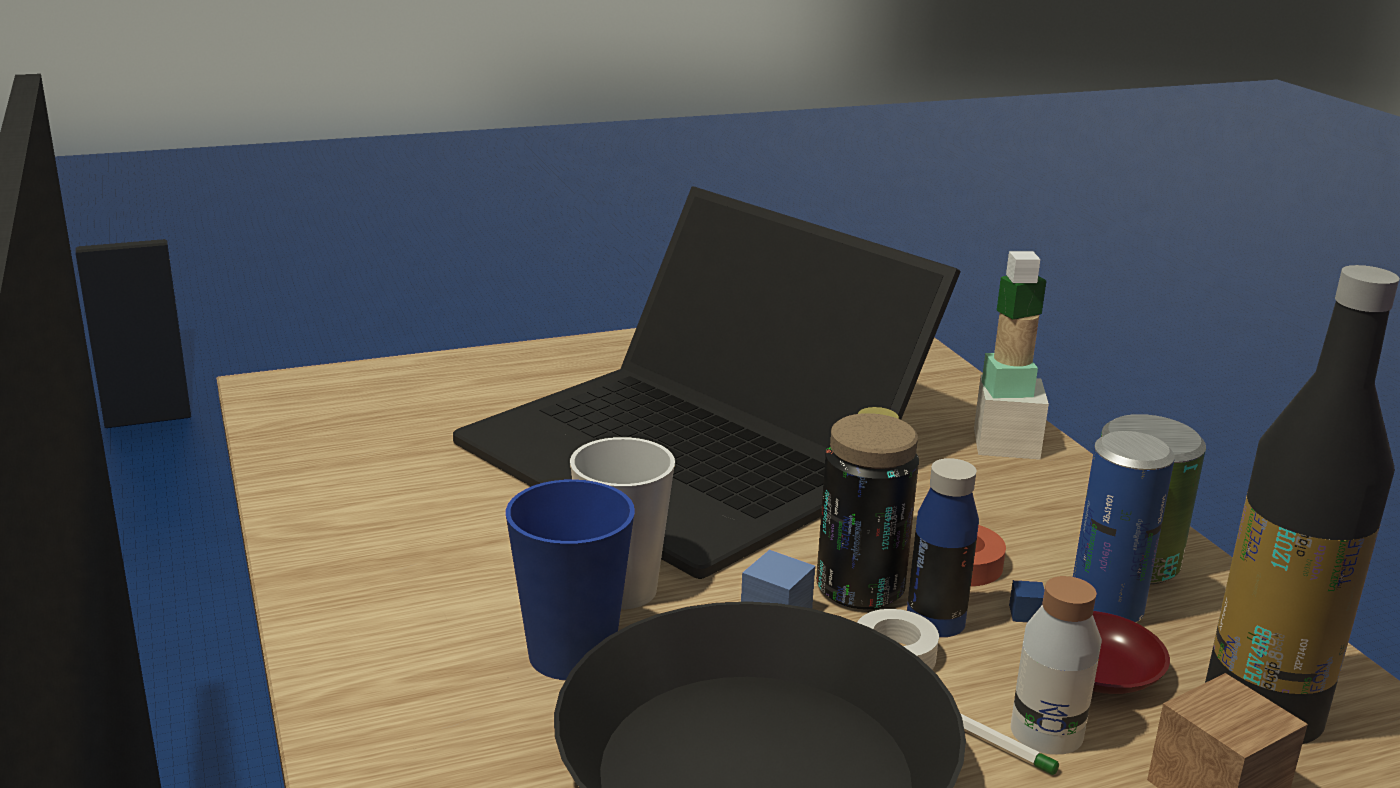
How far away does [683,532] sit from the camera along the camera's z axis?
1070 mm

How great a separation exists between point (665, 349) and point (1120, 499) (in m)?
0.503

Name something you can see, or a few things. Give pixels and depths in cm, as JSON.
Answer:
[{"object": "block", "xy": [1021, 298], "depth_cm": 117.8}]

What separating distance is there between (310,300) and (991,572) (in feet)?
9.499

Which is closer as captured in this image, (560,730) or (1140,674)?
(560,730)

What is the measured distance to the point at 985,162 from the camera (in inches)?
199.12

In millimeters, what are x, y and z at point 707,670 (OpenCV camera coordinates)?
(5, 182, 915)

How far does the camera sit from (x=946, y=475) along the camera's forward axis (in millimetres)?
932

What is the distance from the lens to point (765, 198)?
15.000ft

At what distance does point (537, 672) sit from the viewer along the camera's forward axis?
3.029ft

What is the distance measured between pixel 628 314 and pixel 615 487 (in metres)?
2.684

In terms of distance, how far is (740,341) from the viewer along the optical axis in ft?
4.155

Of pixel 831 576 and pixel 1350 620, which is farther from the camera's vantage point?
pixel 831 576

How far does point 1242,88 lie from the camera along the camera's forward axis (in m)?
6.342

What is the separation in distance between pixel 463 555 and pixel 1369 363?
0.632 metres

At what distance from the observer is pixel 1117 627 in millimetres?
967

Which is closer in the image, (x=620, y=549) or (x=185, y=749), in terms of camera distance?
(x=620, y=549)

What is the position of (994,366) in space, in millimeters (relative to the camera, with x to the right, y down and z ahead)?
(254, -24, 1204)
